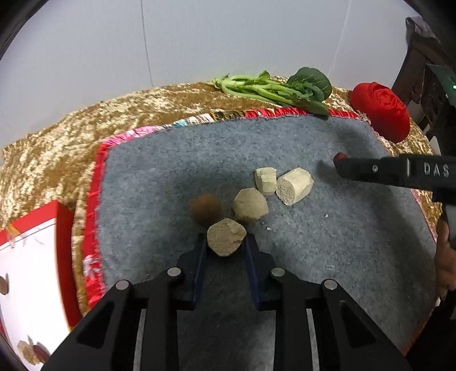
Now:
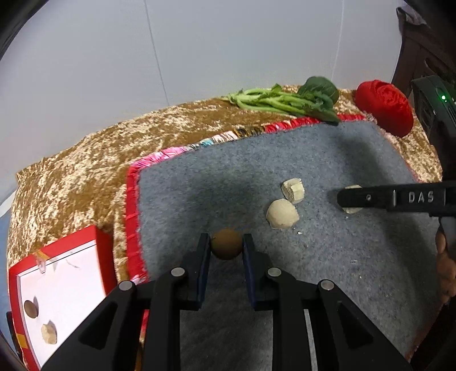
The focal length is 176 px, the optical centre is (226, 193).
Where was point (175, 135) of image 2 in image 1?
[151, 115]
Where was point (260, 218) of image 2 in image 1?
[225, 206]
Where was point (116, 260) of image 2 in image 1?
[74, 237]
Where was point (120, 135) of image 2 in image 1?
[99, 113]
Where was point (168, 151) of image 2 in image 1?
[139, 130]
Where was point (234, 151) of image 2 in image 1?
[207, 133]
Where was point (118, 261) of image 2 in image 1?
[76, 239]
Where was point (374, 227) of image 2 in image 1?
[357, 231]
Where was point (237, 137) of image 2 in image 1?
[213, 120]
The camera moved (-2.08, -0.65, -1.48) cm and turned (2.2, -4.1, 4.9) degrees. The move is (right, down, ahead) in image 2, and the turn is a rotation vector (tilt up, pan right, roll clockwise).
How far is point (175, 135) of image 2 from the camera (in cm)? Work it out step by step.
Match in image 1: (151, 115)
Lens distortion: too large to triangulate
Depth by eye ~ 21.6 cm
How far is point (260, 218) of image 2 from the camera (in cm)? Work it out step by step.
Match in image 1: (225, 206)
Lens distortion: small
Without the rotation = (225, 206) rotated by (-2.2, 4.1, -4.9) degrees = (239, 212)
Disparity in x = 239 - 260 = -21 px
Pixels from centre = 239 - 226 = 13 px
Depth = (focal length * move right - pixels from centre * move ahead) / disparity = (176 * (-2.08) - 13 * (-1.48)) / (-21) = (-366.08 - (-19.24)) / (-21) = -346.84 / (-21) = 16.5 cm
